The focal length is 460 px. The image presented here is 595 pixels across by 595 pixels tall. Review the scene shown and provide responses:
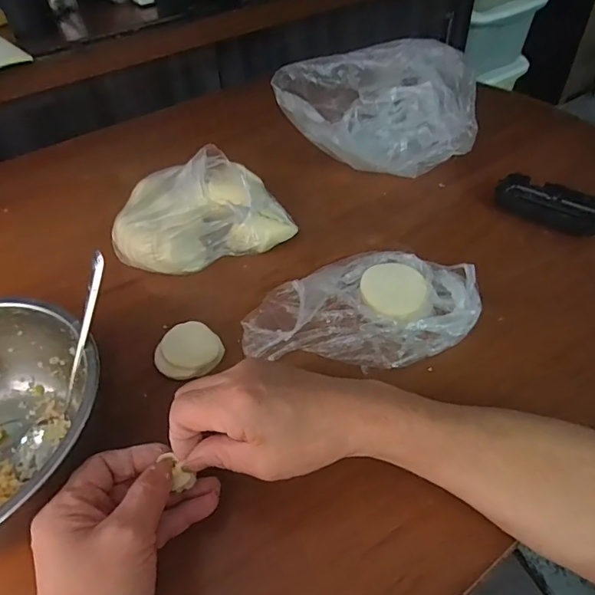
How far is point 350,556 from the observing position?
29.8 centimetres

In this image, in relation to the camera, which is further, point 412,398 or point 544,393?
point 544,393

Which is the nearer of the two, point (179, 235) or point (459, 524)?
point (459, 524)

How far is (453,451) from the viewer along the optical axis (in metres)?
0.274

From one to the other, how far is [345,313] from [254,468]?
0.556ft

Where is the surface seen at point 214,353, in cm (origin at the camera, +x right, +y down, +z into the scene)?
(-7.1, 4.7, 39.4)

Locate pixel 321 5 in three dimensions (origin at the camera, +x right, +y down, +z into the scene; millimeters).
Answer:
(48, -580, 924)

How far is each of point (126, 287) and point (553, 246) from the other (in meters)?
0.446

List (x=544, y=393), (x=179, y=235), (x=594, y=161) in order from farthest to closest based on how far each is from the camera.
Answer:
(x=594, y=161) > (x=179, y=235) > (x=544, y=393)

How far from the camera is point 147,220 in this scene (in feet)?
1.560

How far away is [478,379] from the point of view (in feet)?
1.280

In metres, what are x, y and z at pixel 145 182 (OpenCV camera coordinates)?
(-0.170, -0.128, 0.518)

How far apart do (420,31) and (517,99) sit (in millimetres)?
687

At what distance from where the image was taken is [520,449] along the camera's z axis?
10.65 inches

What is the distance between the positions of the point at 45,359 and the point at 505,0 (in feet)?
4.846

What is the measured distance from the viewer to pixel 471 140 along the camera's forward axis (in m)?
0.571

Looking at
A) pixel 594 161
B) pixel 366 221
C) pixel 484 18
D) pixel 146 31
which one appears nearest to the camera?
pixel 366 221

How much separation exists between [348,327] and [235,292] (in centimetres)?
13.5

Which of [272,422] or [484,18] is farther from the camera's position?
[484,18]

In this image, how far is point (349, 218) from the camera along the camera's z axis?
540 millimetres

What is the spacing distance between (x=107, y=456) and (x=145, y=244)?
23.7 cm

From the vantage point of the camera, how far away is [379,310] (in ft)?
1.363

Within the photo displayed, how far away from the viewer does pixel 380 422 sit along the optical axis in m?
0.275
